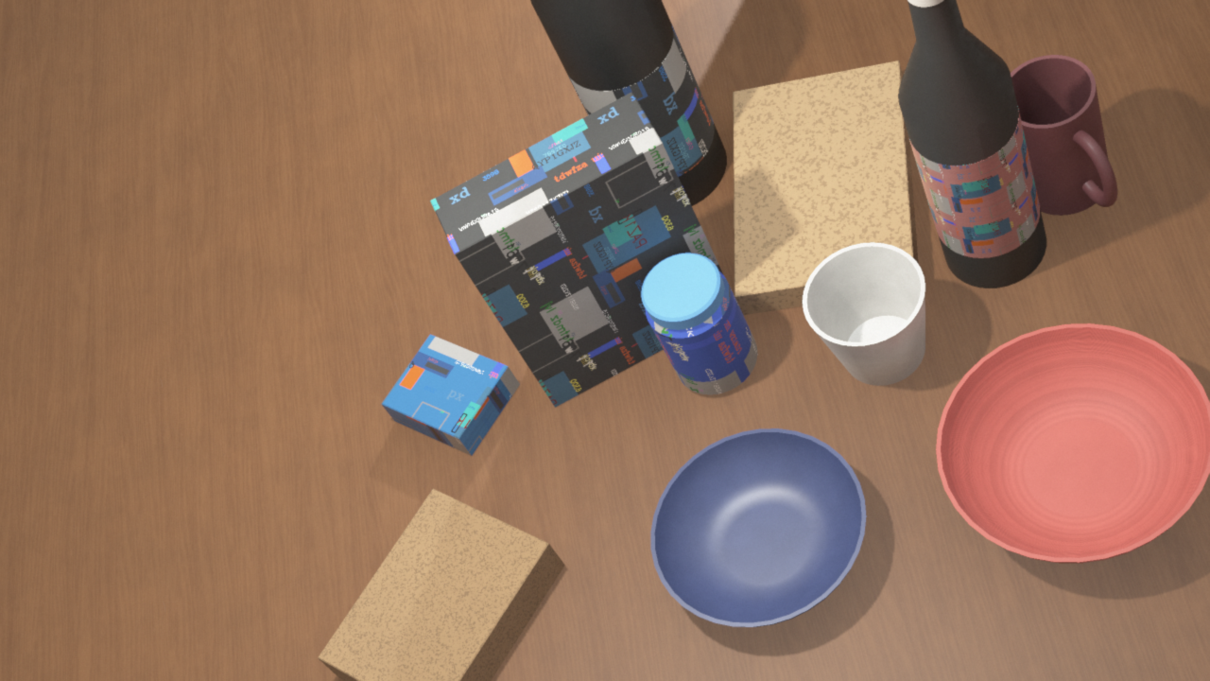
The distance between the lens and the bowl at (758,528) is 135 cm.
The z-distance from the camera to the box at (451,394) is 147 cm.
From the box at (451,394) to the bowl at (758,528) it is 27 cm.
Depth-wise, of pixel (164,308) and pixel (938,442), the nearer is pixel (938,442).
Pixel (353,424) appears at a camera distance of 152 cm.
